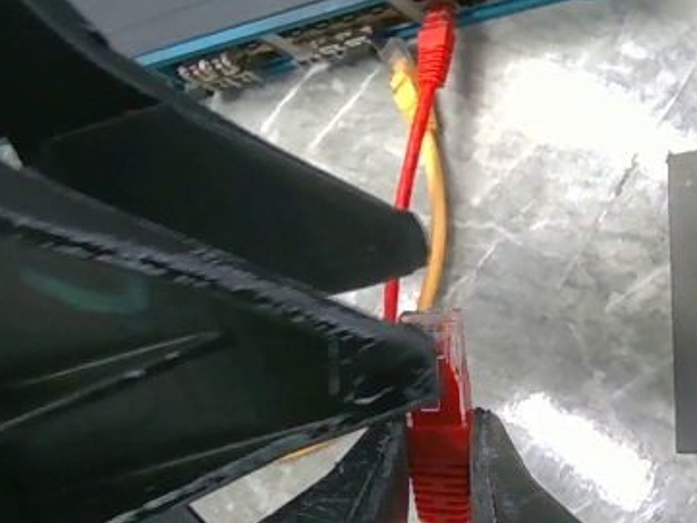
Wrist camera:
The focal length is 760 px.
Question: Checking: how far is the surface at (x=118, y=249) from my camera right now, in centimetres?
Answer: about 11.4 cm

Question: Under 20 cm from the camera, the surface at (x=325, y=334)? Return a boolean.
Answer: true

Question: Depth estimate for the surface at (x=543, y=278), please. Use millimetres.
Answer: about 291 mm

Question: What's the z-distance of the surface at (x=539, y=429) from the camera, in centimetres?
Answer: about 28.3 cm

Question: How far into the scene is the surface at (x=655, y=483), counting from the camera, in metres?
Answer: about 0.254 m

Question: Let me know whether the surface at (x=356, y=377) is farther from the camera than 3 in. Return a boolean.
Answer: true

